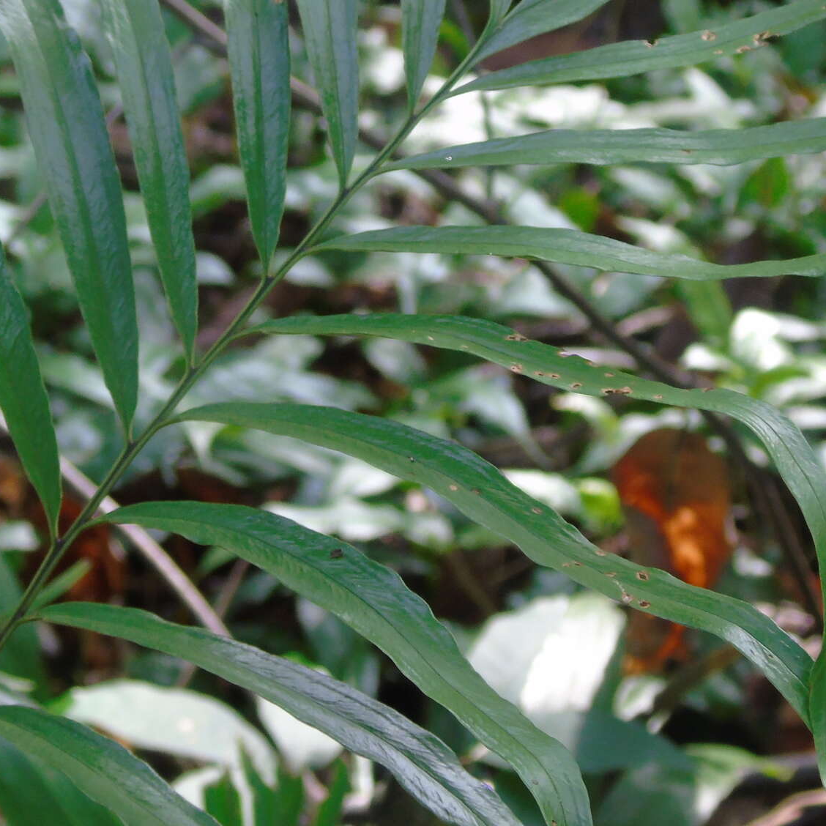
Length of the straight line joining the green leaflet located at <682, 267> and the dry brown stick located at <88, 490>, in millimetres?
275
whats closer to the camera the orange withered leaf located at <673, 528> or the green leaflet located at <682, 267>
green leaflet
